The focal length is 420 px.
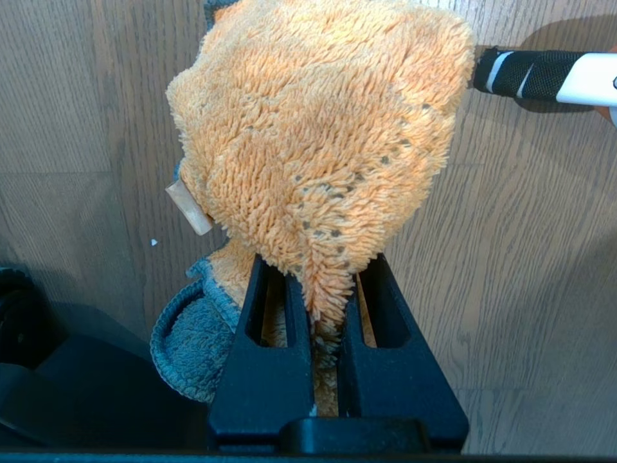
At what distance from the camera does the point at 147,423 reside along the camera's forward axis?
41.9cm

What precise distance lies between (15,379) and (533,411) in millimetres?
615

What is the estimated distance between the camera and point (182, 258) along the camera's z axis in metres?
0.457

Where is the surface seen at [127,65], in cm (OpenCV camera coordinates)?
(-16.7, -15.2, 36.9)

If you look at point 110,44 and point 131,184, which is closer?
point 110,44

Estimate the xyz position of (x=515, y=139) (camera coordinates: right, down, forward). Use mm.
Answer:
(199, -89, 412)

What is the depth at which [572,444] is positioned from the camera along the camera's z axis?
2.001 feet

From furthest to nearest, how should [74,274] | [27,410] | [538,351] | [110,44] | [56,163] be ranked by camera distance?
[538,351]
[74,274]
[56,163]
[110,44]
[27,410]

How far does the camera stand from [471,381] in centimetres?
54.8

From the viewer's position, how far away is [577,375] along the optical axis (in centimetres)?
55.1

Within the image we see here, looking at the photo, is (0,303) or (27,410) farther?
(0,303)

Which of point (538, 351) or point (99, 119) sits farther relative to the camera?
point (538, 351)

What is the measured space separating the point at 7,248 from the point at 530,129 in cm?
56.9

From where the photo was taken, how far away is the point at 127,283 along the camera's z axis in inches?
18.48

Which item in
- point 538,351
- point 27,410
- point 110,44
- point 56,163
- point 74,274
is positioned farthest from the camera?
point 538,351

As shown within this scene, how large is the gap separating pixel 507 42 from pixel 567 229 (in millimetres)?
210

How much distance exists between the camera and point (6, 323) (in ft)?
1.350

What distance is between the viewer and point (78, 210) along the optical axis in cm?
42.8

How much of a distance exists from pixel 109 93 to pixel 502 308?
1.597 ft

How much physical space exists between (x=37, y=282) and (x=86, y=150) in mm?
185

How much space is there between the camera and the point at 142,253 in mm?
453

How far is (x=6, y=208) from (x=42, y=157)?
7.9 cm

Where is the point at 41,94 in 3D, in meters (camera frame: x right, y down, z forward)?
(-0.255, -0.131, 0.376)
